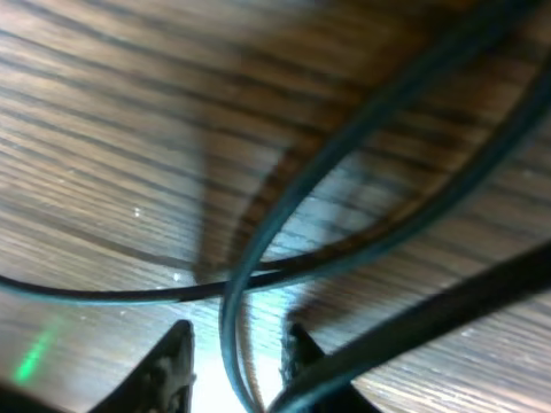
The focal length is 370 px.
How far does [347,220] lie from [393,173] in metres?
0.012

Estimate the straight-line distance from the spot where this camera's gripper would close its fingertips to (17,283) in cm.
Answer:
8.6

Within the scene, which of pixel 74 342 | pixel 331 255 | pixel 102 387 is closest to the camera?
pixel 331 255

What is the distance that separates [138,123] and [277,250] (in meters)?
0.035

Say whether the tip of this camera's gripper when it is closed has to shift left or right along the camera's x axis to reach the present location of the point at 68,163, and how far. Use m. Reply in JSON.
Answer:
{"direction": "left", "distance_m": 0.032}

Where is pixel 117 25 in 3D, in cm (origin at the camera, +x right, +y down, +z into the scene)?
(-2.1, -2.4, 4.8)

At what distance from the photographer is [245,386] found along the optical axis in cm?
13.1

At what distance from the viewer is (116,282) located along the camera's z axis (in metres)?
0.102

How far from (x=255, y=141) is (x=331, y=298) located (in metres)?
0.041

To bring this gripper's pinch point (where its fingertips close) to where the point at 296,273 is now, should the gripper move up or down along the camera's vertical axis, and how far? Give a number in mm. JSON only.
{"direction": "up", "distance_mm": 20}

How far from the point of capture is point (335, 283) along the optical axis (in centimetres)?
7.6

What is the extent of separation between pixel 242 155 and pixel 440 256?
3.7 cm

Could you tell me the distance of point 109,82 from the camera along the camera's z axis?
0.180ft

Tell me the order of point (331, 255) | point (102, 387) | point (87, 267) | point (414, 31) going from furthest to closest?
point (102, 387) > point (87, 267) > point (331, 255) > point (414, 31)

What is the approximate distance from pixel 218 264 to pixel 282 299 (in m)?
0.017

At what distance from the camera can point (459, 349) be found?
82mm

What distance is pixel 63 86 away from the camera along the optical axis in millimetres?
57

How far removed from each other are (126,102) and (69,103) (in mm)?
12

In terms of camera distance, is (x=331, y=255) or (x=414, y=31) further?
(x=331, y=255)

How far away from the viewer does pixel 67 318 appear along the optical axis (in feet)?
0.439

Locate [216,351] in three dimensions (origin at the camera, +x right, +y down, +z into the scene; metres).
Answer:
(-0.019, 0.047, 0.118)

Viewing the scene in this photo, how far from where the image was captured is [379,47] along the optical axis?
43 millimetres

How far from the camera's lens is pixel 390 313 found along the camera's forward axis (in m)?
0.079

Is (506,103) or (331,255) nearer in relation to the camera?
(506,103)

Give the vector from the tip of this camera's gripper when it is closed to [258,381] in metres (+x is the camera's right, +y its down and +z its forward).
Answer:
(0.004, 0.026, 0.031)

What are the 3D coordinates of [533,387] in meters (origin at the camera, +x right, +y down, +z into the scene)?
(0.055, 0.039, 0.085)

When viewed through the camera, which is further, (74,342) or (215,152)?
(74,342)
